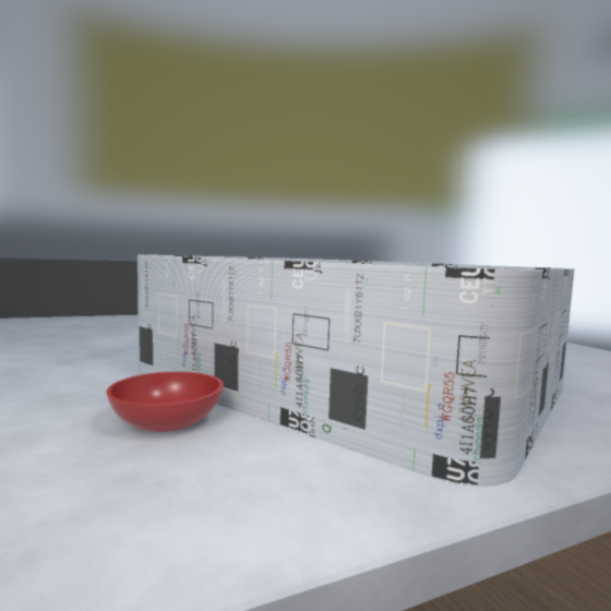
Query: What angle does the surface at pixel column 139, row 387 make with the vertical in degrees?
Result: 24
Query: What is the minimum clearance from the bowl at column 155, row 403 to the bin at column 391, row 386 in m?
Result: 0.010
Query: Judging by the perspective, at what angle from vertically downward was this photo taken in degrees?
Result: 83
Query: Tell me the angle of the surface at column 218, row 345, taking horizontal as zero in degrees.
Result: 90
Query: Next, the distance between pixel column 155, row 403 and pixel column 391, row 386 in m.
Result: 0.201
